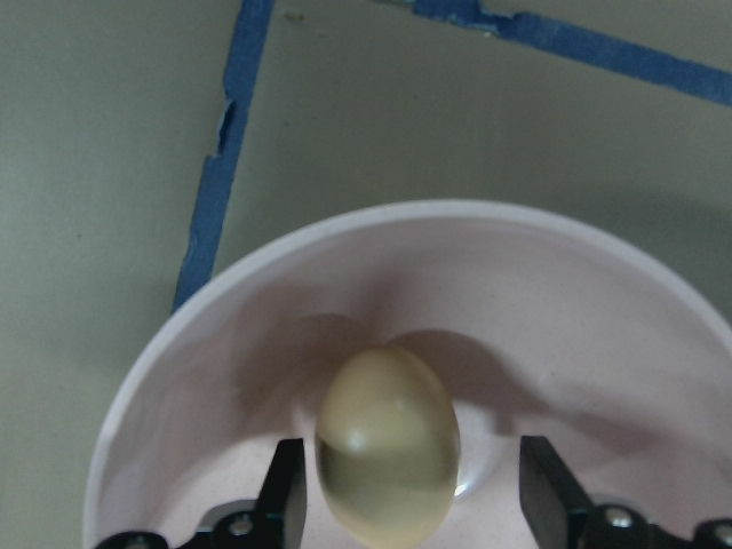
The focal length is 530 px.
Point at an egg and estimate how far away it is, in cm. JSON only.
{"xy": [387, 437], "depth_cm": 13.8}
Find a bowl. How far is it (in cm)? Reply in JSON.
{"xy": [557, 332], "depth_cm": 15.2}
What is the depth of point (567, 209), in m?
0.17
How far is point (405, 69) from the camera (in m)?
0.16
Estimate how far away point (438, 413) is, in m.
0.14
